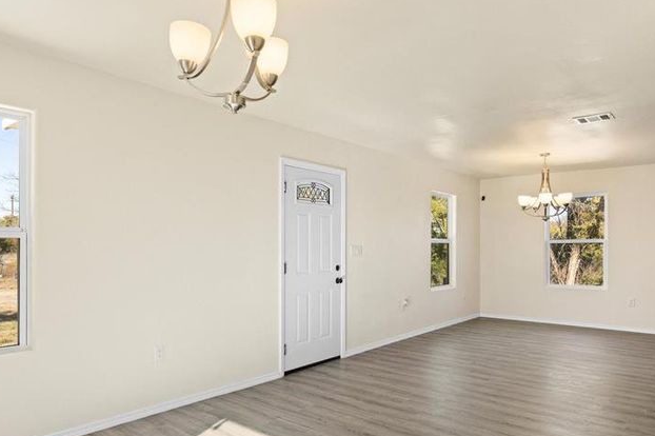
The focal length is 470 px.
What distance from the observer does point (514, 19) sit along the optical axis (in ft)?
8.71

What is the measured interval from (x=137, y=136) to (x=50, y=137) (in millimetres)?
619

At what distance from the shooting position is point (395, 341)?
6.31 meters

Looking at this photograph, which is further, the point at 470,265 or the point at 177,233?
the point at 470,265

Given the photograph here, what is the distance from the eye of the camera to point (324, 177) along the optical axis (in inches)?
208

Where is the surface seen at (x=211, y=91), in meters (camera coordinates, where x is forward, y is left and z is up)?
(3.79, 0.93, 1.00)

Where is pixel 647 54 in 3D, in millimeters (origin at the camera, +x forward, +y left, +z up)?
(3108, -1980, 1010)

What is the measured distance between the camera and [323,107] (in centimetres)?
426

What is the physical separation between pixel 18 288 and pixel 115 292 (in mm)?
603

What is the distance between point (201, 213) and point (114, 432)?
5.79ft

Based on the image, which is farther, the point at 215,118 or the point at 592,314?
the point at 592,314

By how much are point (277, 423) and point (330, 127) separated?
9.62ft

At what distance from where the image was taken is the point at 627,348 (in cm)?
602

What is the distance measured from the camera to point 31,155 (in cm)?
296

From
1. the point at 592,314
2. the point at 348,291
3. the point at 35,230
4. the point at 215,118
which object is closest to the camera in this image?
the point at 35,230

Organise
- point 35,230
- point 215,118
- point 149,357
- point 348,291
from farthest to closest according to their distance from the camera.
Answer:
point 348,291, point 215,118, point 149,357, point 35,230

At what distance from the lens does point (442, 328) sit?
24.1 feet

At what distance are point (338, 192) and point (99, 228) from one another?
111 inches

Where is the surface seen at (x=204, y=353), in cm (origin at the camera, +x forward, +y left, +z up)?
(389, 104, -114)

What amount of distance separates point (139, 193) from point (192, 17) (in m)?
1.44

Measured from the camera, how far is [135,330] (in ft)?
11.2

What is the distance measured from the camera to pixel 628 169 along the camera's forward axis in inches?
288

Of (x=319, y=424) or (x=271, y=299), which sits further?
(x=271, y=299)
